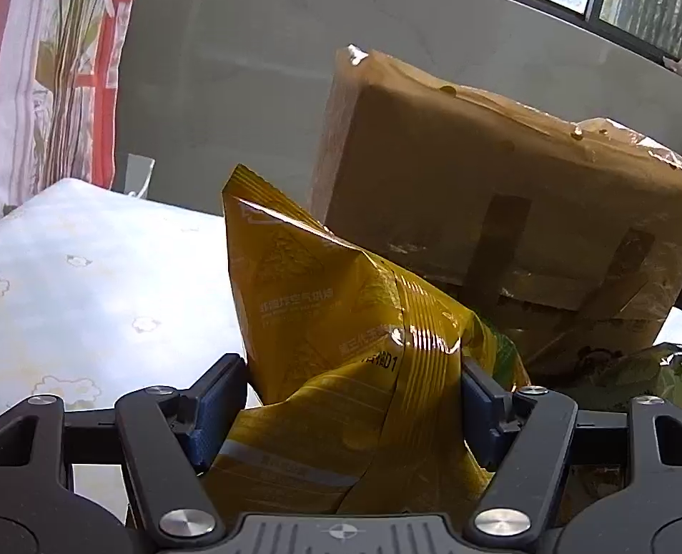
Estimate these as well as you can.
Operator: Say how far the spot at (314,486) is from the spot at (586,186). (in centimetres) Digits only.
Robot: 29.2
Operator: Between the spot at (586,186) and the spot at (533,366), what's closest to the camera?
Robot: spot at (586,186)
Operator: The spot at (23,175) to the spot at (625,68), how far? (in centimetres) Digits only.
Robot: 192.0
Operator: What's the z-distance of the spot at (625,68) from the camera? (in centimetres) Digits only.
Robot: 166.8
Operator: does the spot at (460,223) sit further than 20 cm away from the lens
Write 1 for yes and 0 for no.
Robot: 1
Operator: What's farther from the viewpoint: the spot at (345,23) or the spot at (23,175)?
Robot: spot at (345,23)
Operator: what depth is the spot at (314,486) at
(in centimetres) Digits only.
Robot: 11.8
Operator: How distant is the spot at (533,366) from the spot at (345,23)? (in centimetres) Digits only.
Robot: 135.5
